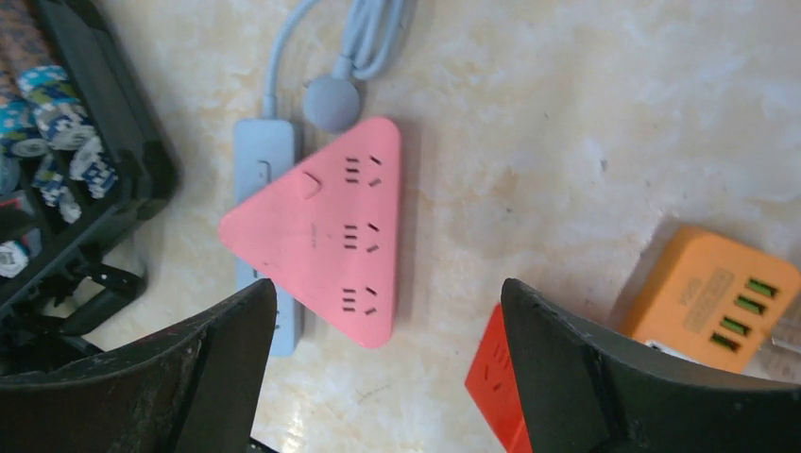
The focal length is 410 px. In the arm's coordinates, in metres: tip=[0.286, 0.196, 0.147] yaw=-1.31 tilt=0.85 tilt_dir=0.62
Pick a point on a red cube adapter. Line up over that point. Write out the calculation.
Red cube adapter: at (490, 384)
Going straight down, the gripper lands at: (466, 245)
Gap right in the image ≈ 0.025 m
Gap up in the image ≈ -0.069 m
Image right, in the arm's axes = (cos(yaw), sin(yaw)) = (cos(-1.31), sin(-1.31)) = (0.258, -0.966)
Image up, in the arm's axes = (-sin(yaw), cos(yaw)) = (0.966, 0.258)
Move = gap right × image right + gap up × image up = 0.025 × (0.258, -0.966) + (-0.069) × (0.966, 0.258) = (-0.060, -0.042) m
Goal = tip + move = (0.286, 0.196) + (-0.060, -0.042) = (0.226, 0.154) m
Length of the move = √((-0.060)² + (-0.042)²) = 0.073 m
Lined up to begin with (within 0.02 m)? 0.073 ≥ 0.02, so no
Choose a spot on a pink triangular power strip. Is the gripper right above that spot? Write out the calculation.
Pink triangular power strip: at (310, 230)
Going straight down, the gripper lands at: (466, 245)
Gap right in the image ≈ -0.092 m
Gap up in the image ≈ 0.010 m
Image right, in the arm's axes = (cos(yaw), sin(yaw)) = (cos(-1.31), sin(-1.31)) = (0.258, -0.966)
Image up, in the arm's axes = (-sin(yaw), cos(yaw)) = (0.966, 0.258)
Move = gap right × image right + gap up × image up = -0.092 × (0.258, -0.966) + 0.010 × (0.966, 0.258) = (-0.014, 0.091) m
Goal = tip + move = (0.286, 0.196) + (-0.014, 0.091) = (0.272, 0.287) m
Length of the move = √((-0.014)² + 0.091²) = 0.092 m
Lined up (within 0.02 m)? 0.092 ≥ 0.02, so no
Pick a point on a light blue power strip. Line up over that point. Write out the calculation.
Light blue power strip: at (265, 145)
Going straight down, the gripper lands at: (466, 245)
Gap right in the image ≈ -0.136 m
Gap up in the image ≈ 0.066 m
Image right, in the arm's axes = (cos(yaw), sin(yaw)) = (cos(-1.31), sin(-1.31)) = (0.258, -0.966)
Image up, in the arm's axes = (-sin(yaw), cos(yaw)) = (0.966, 0.258)
Move = gap right × image right + gap up × image up = -0.136 × (0.258, -0.966) + 0.066 × (0.966, 0.258) = (0.029, 0.148) m
Goal = tip + move = (0.286, 0.196) + (0.029, 0.148) = (0.315, 0.344) m
Length of the move = √(0.029² + 0.148²) = 0.151 m
Lined up to begin with (within 0.02 m)? 0.151 ≥ 0.02, so no
